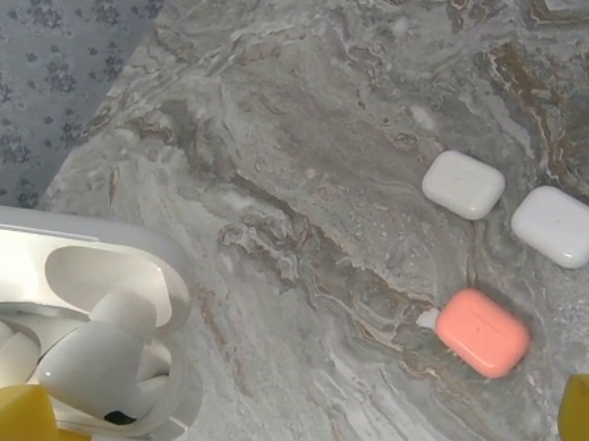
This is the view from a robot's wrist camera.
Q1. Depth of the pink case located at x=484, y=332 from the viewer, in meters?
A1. 0.348 m or so.

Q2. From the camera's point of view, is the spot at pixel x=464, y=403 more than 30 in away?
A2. No

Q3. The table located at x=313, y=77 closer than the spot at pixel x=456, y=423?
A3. No

